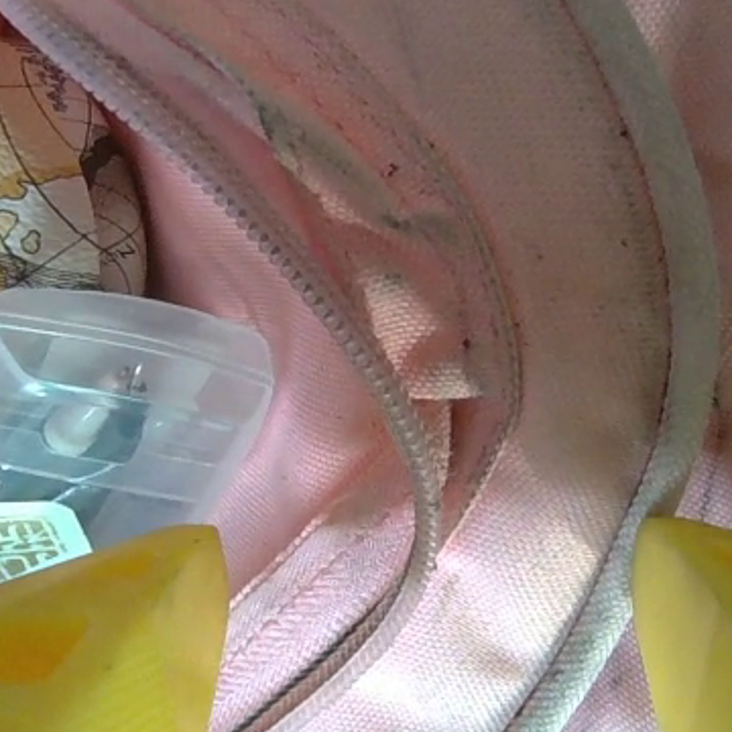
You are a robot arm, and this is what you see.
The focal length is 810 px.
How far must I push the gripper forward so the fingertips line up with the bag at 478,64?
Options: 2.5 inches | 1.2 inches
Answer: 1.2 inches
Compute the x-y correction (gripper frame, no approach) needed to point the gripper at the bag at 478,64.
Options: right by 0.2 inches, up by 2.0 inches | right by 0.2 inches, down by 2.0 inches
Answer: right by 0.2 inches, up by 2.0 inches
